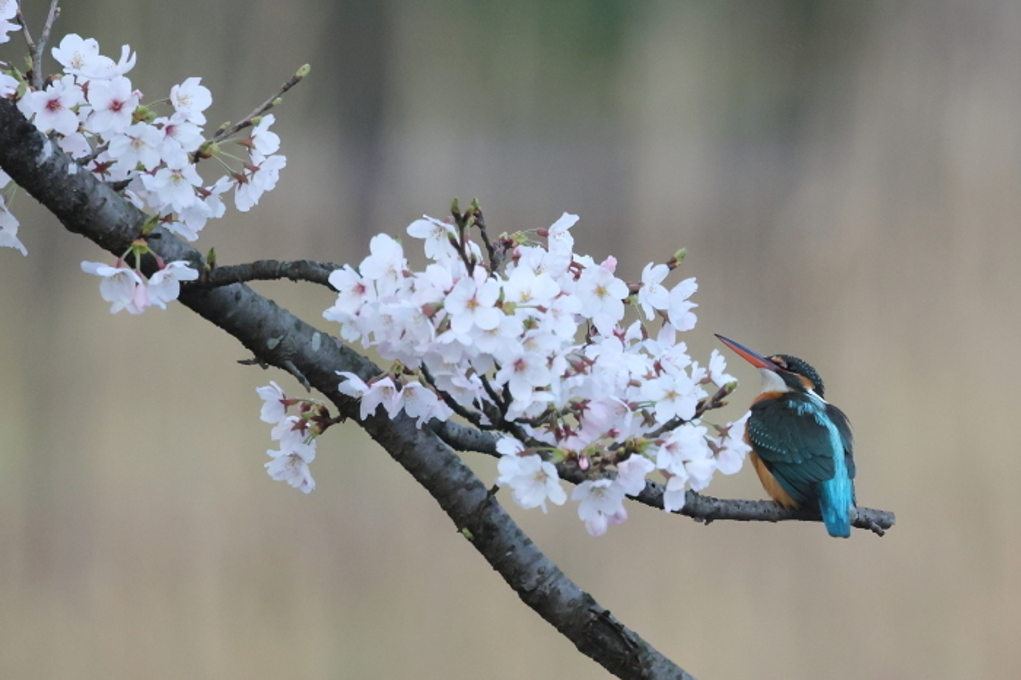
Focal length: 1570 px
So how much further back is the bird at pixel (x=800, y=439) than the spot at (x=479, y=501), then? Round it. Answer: 27 cm
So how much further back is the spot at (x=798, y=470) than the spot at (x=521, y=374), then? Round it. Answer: 33 cm
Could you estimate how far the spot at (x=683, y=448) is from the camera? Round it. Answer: 60 cm
